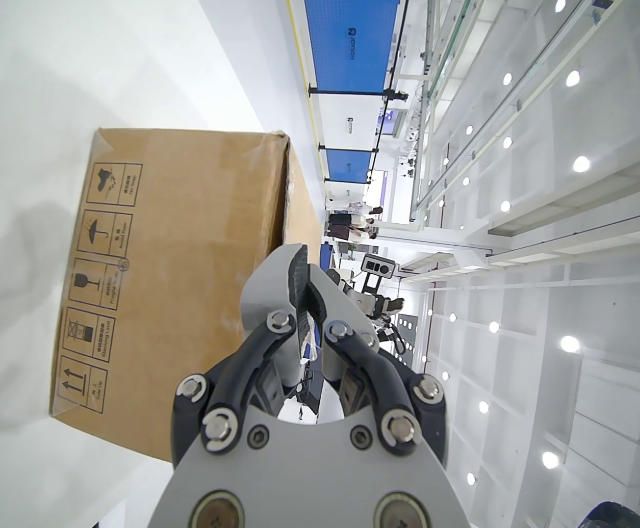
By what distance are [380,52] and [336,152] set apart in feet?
6.61

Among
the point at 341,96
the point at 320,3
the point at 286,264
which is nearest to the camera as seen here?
the point at 286,264

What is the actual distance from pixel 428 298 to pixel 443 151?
444.9 centimetres

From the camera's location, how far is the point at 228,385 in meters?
0.07

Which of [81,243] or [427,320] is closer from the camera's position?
[81,243]

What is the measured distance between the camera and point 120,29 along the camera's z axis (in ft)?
0.60

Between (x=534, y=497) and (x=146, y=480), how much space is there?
6.32 metres

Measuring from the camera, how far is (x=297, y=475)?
0.163 feet

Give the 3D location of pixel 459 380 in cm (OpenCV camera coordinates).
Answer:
(354.5, 295.0, 611.3)

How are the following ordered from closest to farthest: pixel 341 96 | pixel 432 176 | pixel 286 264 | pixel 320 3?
pixel 286 264 < pixel 320 3 < pixel 341 96 < pixel 432 176

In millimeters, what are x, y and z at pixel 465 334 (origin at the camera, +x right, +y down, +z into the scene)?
(3775, 1819, 6335)

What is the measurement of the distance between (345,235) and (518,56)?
4.74 m

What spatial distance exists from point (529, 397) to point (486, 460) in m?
1.80

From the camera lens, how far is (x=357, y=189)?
5893 mm

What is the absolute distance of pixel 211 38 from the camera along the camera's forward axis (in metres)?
0.31

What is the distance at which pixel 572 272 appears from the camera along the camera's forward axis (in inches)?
160.51

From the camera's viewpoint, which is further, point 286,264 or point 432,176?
point 432,176

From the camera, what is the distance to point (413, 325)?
312.53 inches

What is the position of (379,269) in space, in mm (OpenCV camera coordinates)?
(122, 12, 508)

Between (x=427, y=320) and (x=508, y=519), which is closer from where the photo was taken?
(x=508, y=519)

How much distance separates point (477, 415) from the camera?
5.32m

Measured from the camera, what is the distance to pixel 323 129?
416.3 centimetres

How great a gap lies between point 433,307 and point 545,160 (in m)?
5.01
